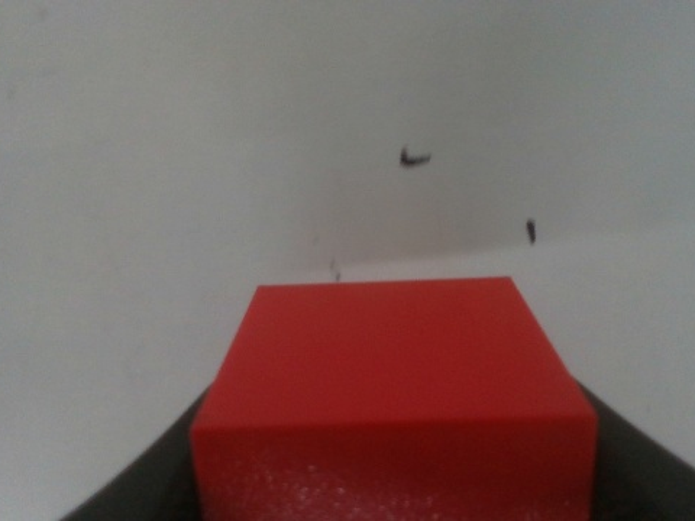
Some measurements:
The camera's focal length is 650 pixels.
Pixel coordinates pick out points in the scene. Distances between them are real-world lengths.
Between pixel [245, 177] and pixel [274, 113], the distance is 1.7cm.
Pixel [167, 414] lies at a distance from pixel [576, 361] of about 11.0cm.
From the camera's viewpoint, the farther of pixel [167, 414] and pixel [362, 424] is pixel [167, 414].
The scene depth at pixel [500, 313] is 12.2cm.
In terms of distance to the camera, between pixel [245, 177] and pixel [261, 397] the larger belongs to pixel [245, 177].
